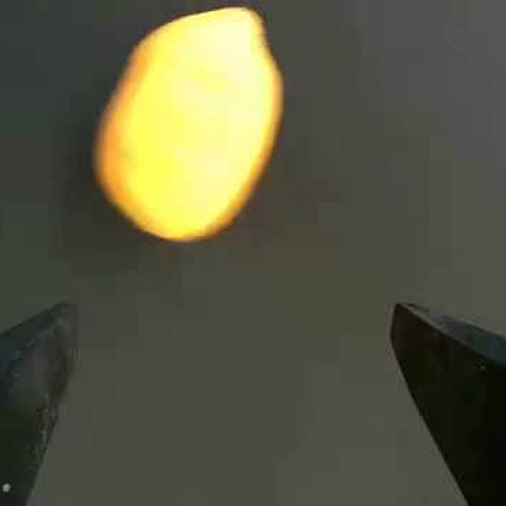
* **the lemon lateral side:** left
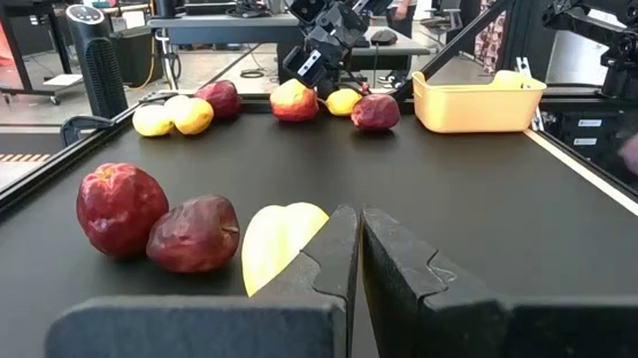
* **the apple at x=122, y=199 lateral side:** left
